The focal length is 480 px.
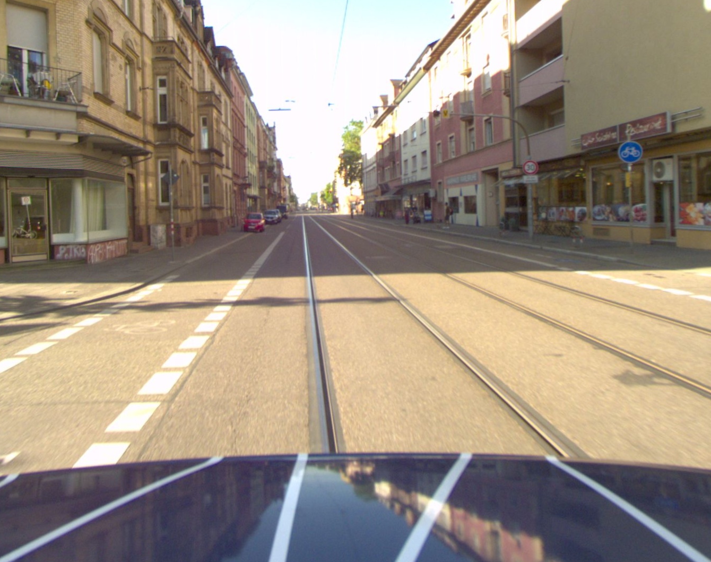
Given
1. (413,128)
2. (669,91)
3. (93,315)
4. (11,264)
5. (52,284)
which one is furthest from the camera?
(413,128)

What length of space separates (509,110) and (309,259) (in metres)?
16.7

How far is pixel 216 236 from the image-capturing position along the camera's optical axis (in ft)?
94.6

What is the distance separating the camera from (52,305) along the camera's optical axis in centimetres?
874

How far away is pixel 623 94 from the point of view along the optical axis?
16009 millimetres

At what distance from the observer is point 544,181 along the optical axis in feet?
78.5

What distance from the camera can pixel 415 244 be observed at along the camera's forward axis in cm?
2026

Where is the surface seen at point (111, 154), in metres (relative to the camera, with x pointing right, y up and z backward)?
(-8.44, 4.33, -15.40)

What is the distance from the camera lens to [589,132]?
59.2ft

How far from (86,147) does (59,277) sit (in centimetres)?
432

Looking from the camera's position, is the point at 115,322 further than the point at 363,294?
No

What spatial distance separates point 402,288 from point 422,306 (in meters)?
1.61

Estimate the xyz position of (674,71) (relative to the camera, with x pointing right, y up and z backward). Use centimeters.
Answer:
(879, 587, -1378)

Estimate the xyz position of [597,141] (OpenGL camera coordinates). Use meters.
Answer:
(8.25, 4.88, -17.14)

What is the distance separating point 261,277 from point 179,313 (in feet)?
13.0

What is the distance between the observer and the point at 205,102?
2863 cm

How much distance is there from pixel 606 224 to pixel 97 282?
1729 cm

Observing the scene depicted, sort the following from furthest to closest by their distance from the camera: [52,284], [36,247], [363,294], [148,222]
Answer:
[148,222] → [36,247] → [52,284] → [363,294]

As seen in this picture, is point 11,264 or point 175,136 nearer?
point 11,264

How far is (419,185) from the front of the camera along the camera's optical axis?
4684cm

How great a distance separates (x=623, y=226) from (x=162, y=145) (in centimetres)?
1833

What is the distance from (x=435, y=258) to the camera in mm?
15071

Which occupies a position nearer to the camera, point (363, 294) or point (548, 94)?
point (363, 294)
